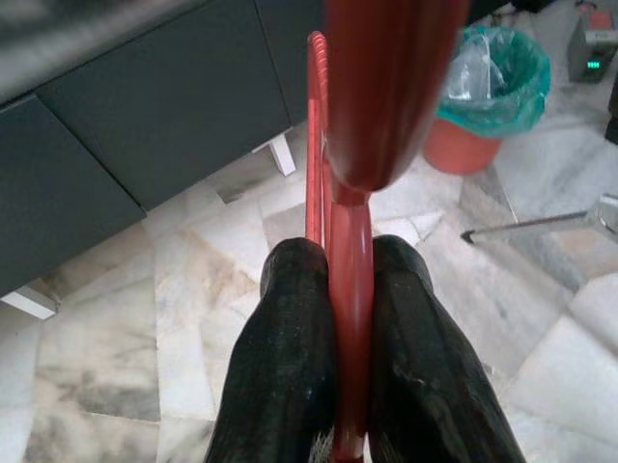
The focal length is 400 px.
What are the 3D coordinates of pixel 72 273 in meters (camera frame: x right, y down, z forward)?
(-0.669, 0.107, 1.084)

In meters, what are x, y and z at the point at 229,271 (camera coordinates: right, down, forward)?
(-0.214, 0.094, 0.995)

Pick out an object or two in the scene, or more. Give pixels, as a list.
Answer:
- red hanger [351, 260]

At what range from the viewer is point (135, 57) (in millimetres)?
632

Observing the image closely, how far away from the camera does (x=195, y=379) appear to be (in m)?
0.87

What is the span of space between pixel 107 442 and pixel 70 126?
65.0cm

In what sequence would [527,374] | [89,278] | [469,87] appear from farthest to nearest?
[89,278], [469,87], [527,374]

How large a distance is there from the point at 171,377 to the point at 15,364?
426mm

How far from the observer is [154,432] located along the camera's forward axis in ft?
2.72

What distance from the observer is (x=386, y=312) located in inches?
2.69

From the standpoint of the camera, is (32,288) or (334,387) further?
(32,288)

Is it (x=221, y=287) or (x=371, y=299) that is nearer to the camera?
(x=371, y=299)

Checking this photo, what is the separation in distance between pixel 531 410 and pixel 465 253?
0.34m

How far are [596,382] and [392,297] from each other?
0.88 metres

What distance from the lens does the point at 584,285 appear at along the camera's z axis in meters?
0.83

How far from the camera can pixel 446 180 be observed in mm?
1023

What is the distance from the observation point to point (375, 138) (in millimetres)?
63

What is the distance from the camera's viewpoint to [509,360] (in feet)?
2.56
